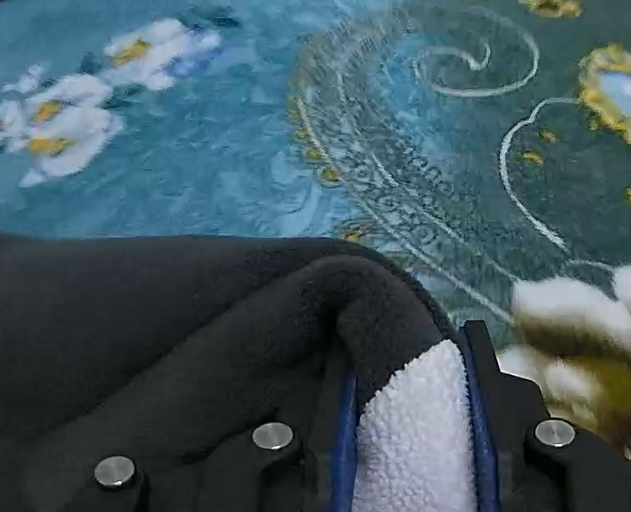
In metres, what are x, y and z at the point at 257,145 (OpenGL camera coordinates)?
(-0.032, 0.058, -0.271)

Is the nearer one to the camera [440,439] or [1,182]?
[440,439]

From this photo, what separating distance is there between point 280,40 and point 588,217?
0.708 ft

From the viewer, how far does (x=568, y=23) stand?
0.913ft

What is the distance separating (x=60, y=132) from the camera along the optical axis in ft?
1.037

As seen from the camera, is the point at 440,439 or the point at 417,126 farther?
the point at 417,126

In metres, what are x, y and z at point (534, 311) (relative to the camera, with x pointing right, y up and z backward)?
(0.089, -0.024, -0.198)

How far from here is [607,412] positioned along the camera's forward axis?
17.1 centimetres

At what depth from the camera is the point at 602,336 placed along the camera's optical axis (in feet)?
0.610

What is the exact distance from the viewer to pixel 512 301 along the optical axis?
7.96 inches

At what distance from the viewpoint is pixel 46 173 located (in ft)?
0.984

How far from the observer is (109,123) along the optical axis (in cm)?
30.9

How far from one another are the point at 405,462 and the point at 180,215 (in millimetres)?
198

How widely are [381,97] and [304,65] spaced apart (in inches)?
2.23

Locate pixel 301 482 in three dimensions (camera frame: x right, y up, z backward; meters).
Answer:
(-0.003, -0.036, -0.078)

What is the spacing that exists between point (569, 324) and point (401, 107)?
143mm

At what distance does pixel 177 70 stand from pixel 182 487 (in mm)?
296

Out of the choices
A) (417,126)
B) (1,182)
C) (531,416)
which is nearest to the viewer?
(531,416)

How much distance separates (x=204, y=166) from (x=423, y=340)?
19.2 cm

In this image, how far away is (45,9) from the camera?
16.13 inches

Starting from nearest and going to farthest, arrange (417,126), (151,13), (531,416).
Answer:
(531,416) < (417,126) < (151,13)

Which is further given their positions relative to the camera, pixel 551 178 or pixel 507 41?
pixel 507 41

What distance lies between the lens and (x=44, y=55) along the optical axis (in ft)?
1.215
